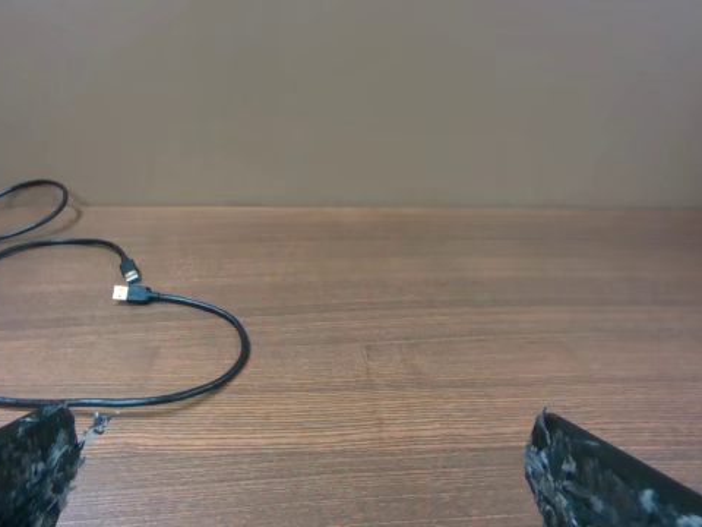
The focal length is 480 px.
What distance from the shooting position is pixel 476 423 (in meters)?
0.326

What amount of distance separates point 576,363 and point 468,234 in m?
0.224

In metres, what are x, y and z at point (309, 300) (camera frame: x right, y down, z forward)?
(-0.039, 0.034, 0.436)

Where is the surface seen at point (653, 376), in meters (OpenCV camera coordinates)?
(0.232, 0.088, 0.384)

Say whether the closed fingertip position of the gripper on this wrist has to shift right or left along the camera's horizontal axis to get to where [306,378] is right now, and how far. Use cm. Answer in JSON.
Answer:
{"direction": "left", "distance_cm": 2.4}

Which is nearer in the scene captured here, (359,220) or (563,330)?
(563,330)

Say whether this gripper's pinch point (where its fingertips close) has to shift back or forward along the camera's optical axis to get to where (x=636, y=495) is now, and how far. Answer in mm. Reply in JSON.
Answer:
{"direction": "back", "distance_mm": 25}

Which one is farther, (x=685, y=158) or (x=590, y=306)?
(x=685, y=158)

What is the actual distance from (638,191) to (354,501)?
2.020 feet

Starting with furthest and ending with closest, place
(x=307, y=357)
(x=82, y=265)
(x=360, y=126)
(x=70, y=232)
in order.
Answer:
(x=360, y=126), (x=70, y=232), (x=82, y=265), (x=307, y=357)

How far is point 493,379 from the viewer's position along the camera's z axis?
1.200ft

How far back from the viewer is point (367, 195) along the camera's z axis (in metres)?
0.633

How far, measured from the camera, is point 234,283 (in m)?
0.450

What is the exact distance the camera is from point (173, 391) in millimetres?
324

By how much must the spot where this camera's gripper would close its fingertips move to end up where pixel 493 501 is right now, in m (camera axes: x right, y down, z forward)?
(0.090, 0.102, 0.182)

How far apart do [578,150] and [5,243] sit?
2.285 feet

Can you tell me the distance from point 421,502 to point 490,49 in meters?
0.492

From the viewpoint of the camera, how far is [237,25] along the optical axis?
20.00 inches

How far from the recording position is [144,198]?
593 millimetres

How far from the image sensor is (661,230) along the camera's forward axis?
633 millimetres

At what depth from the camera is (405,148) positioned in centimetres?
60.8

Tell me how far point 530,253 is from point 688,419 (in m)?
0.236

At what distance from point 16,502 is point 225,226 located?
19.47 inches

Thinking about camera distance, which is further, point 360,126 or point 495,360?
point 360,126

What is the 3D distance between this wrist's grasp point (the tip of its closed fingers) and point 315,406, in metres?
0.240

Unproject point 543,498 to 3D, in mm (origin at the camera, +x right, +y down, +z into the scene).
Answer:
(37, 45, 94)

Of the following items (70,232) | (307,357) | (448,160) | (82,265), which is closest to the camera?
(307,357)
